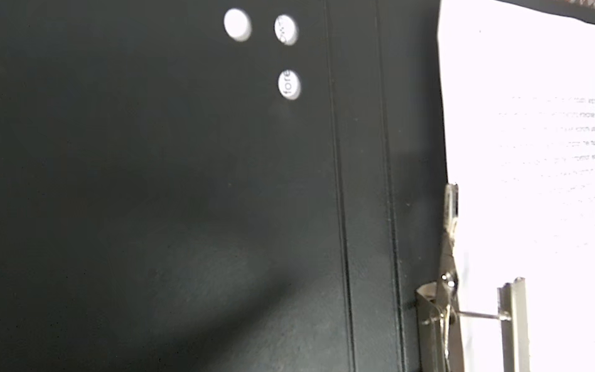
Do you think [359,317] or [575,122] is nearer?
[359,317]

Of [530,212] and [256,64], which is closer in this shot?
[256,64]

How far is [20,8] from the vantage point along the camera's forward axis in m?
0.09

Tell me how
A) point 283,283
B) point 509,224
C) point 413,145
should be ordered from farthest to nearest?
point 509,224, point 413,145, point 283,283

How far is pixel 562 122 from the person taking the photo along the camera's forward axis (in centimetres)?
18.7

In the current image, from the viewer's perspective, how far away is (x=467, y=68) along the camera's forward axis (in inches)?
6.09

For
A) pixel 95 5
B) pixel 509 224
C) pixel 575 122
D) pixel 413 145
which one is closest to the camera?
pixel 95 5

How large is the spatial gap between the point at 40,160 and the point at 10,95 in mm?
14

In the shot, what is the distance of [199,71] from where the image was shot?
10.7 cm

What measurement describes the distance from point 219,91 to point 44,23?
40 millimetres

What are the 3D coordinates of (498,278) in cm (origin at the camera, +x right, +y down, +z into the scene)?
(7.8, 3.3, 16.3)

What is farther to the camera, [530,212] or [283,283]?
[530,212]

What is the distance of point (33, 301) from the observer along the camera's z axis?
0.09m

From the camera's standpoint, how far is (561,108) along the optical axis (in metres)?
0.19

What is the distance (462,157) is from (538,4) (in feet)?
0.28

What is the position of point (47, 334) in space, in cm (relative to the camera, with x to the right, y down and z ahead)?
(-5.3, 2.9, 9.1)

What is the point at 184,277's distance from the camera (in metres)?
0.10

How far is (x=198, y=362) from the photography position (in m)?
0.11

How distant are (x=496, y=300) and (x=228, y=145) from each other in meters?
0.12

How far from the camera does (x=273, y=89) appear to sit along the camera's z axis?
0.383ft

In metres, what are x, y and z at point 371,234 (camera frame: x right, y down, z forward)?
(0.024, 0.014, 0.135)

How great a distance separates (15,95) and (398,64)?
0.11 metres
